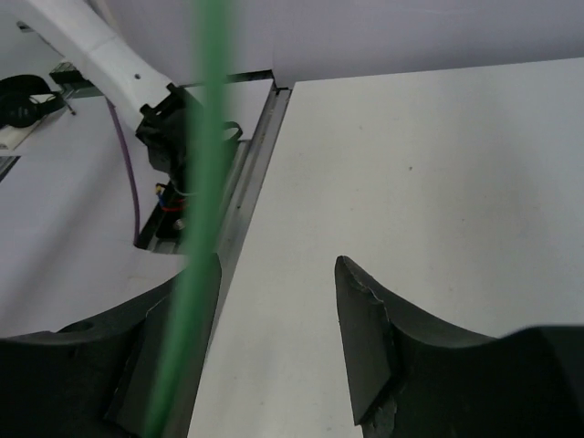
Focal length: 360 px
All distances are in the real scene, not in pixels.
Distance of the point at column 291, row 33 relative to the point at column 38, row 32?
40.9 cm
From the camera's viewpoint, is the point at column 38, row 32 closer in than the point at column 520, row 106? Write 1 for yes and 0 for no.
1
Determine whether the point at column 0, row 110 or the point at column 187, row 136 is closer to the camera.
The point at column 187, row 136
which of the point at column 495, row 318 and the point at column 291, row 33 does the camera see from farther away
The point at column 291, row 33
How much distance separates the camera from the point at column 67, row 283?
47.9 cm
